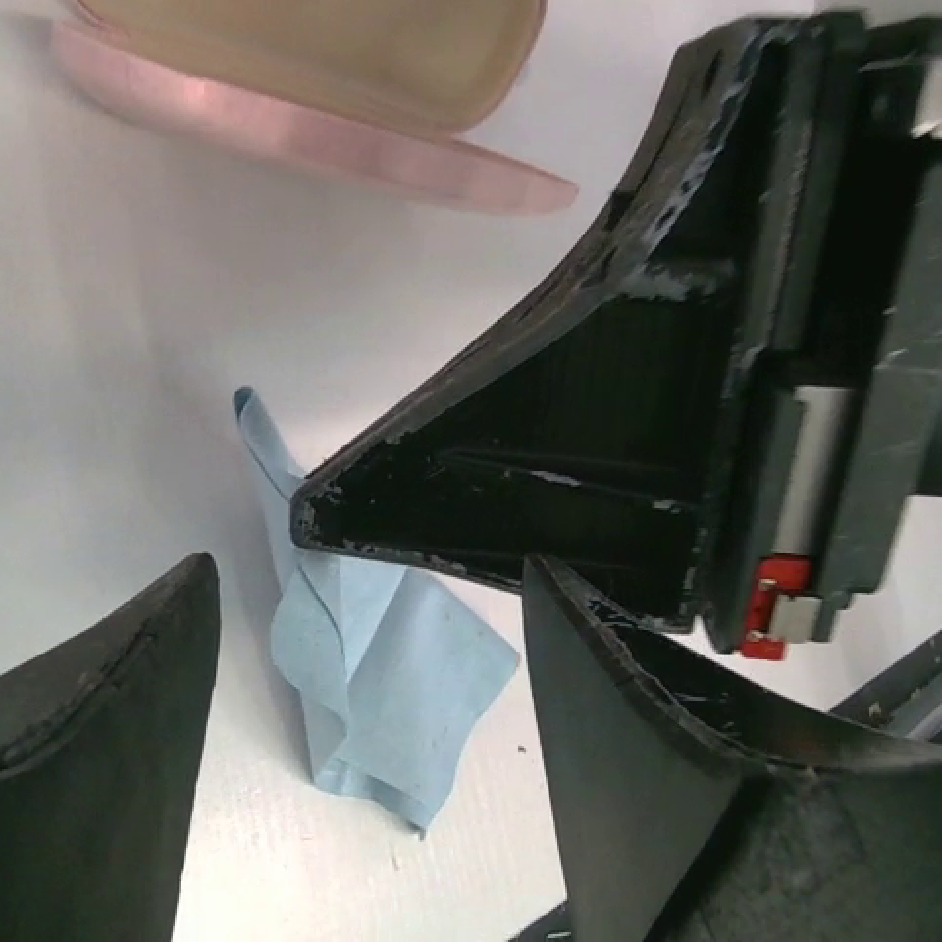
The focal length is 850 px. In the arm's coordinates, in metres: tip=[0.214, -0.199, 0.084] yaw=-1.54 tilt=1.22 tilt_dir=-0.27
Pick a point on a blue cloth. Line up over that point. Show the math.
Blue cloth: pixel (395, 662)
Spot straight below the gripper: (170, 605)
Error right in the picture ≈ 0.073 m
Error up in the picture ≈ -0.012 m
Picture right, in the arm's axes = (cos(yaw), sin(yaw)) = (cos(-1.54), sin(-1.54)) = (0.031, -1.000)
Picture up, in the arm's axes = (-sin(yaw), cos(yaw)) = (1.000, 0.031)
Move = error right × picture right + error up × picture up = 0.073 × (0.031, -1.000) + (-0.012) × (1.000, 0.031) = (-0.010, -0.073) m
Target = tip + move = (0.214, -0.199) + (-0.010, -0.073) = (0.204, -0.272) m
Distance to move = √((-0.010)² + (-0.073)²) = 0.074 m
Lined up before the move (within 0.02 m)? 0.074 ≥ 0.02, so no
